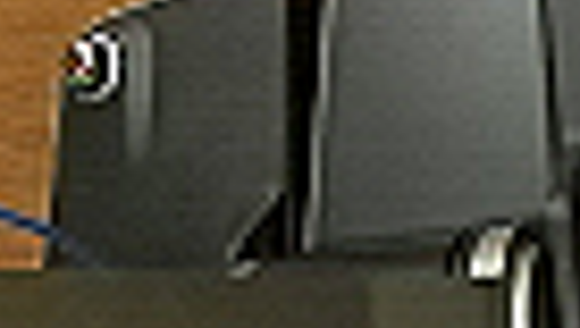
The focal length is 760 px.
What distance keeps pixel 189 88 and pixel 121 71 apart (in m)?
0.06

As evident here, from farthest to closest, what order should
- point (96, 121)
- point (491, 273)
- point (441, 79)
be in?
point (96, 121), point (441, 79), point (491, 273)

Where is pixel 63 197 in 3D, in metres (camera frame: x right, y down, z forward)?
(-0.169, 0.027, 0.635)

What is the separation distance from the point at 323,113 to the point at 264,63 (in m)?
0.05

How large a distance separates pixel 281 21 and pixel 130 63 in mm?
134

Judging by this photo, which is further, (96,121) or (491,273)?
(96,121)

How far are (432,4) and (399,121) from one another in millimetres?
88

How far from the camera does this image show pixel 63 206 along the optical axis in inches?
24.94

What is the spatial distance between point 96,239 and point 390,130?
0.786 ft

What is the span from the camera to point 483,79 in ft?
1.59

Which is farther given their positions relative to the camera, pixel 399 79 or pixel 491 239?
pixel 399 79

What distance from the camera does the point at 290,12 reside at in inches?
21.94

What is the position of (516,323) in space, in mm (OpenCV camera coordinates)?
(98, 69, 315)

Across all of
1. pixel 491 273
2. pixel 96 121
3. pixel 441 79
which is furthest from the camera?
pixel 96 121

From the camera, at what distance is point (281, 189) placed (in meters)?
0.52

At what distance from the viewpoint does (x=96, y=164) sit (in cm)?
62.3

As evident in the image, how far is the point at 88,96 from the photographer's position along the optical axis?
25.04 inches

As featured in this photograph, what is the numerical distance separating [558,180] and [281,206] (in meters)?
0.19

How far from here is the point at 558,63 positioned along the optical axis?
0.42m

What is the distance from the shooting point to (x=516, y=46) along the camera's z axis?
478mm

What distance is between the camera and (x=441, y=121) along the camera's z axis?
0.50 metres

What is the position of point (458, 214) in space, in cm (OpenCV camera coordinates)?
(10.5, 3.1, 46.5)
